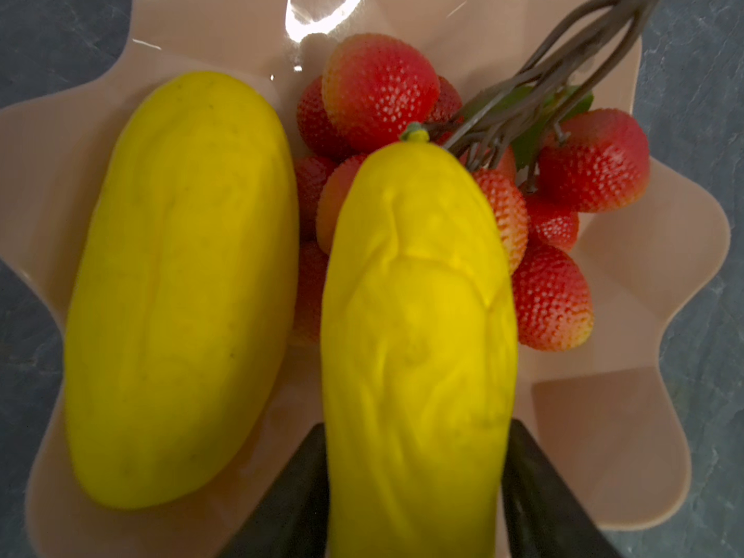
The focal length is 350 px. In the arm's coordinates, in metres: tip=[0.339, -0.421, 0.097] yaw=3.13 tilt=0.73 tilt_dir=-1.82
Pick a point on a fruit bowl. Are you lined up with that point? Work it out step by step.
Fruit bowl: pixel (246, 9)
Going straight down, the gripper lands at: (406, 446)
Gap right in the image ≈ -0.060 m
Gap up in the image ≈ 0.146 m
Image right, in the arm's axes = (cos(yaw), sin(yaw)) = (cos(3.13), sin(3.13)) = (-1.000, 0.012)
Image up, in the arm's axes = (-sin(yaw), cos(yaw)) = (-0.012, -1.000)
Move = gap right * image right + gap up * image up = -0.060 * (-1.000, 0.012) + 0.146 * (-0.012, -1.000) = (0.058, -0.147) m
Goal = tip + move = (0.339, -0.421) + (0.058, -0.147) = (0.397, -0.568) m
Distance to move = sqrt(0.058^2 + (-0.147)^2) = 0.158 m
Lined up (within 0.02 m)? 0.158 >= 0.02, so no
